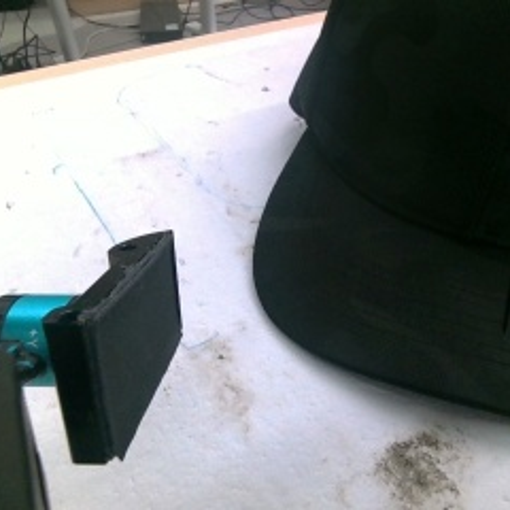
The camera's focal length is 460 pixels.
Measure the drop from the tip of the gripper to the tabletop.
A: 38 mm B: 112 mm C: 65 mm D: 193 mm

C

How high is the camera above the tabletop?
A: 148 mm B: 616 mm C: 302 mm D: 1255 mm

A

